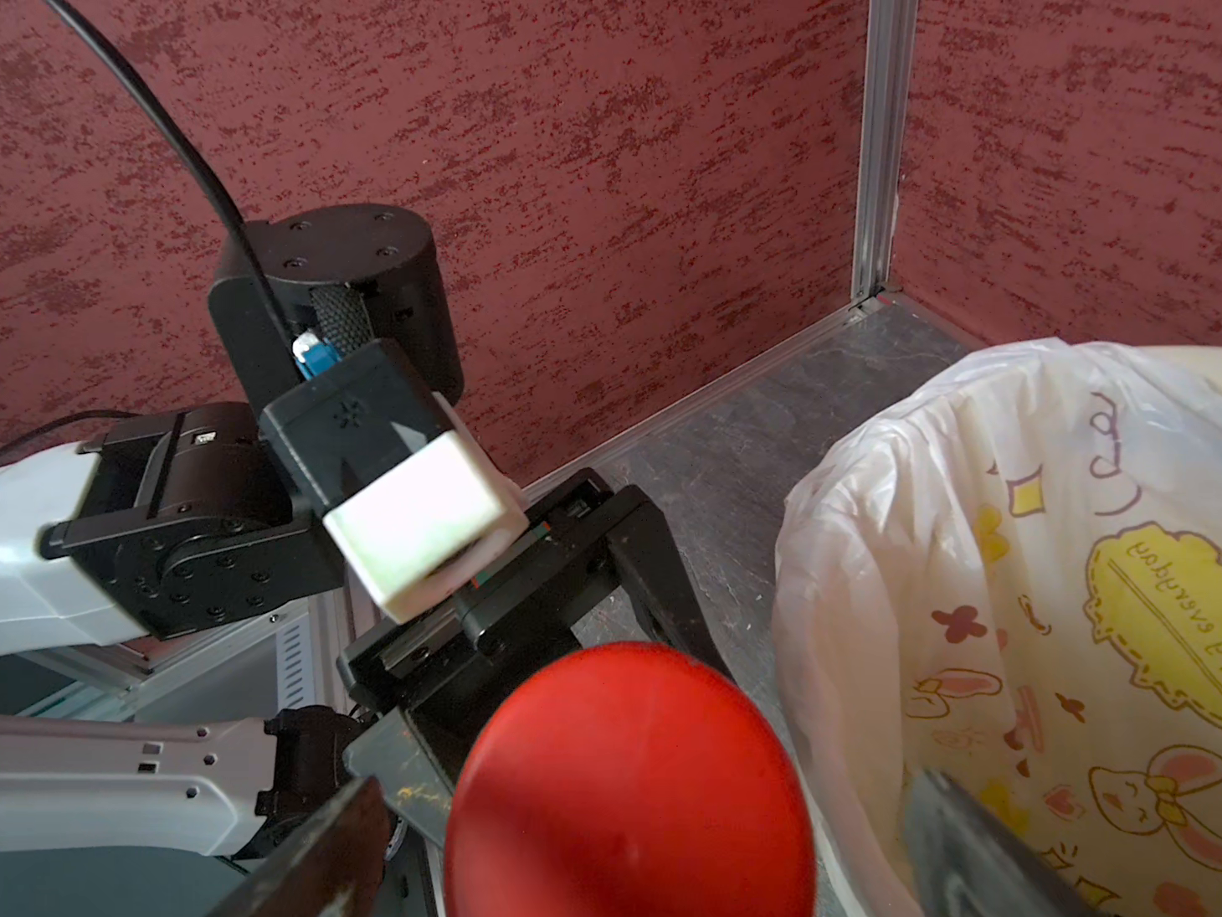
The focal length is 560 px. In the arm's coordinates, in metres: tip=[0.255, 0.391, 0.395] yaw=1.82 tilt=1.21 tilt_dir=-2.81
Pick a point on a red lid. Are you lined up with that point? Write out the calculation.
Red lid: pixel (631, 834)
Going straight down, the gripper lands at: (644, 813)
Offset right in the image ≈ -0.002 m
Offset up in the image ≈ -0.004 m
Image right, in the arm's axes = (cos(yaw), sin(yaw)) = (cos(1.82), sin(1.82)) = (-0.247, 0.969)
Image up, in the arm's axes = (-sin(yaw), cos(yaw)) = (-0.969, -0.247)
Move = offset right × image right + offset up × image up = -0.002 × (-0.247, 0.969) + (-0.004) × (-0.969, -0.247) = (0.004, -0.001) m
Target = tip + move = (0.255, 0.391) + (0.004, -0.001) = (0.259, 0.390) m
Distance to move = √(0.004² + (-0.001)²) = 0.004 m
Lined up (within 0.02 m)? 0.004 < 0.02, so yes
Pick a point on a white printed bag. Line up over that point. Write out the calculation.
White printed bag: pixel (1064, 607)
Going straight down, the gripper lands at: (644, 813)
Offset right in the image ≈ 0.164 m
Offset up in the image ≈ 0.115 m
Image right, in the arm's axes = (cos(yaw), sin(yaw)) = (cos(1.82), sin(1.82)) = (-0.247, 0.969)
Image up, in the arm's axes = (-sin(yaw), cos(yaw)) = (-0.969, -0.247)
Move = offset right × image right + offset up × image up = 0.164 × (-0.247, 0.969) + 0.115 × (-0.969, -0.247) = (-0.152, 0.131) m
Target = tip + move = (0.255, 0.391) + (-0.152, 0.131) = (0.103, 0.522) m
Distance to move = √((-0.152)² + 0.131²) = 0.201 m
Lined up to begin with (within 0.02 m)? 0.201 ≥ 0.02, so no
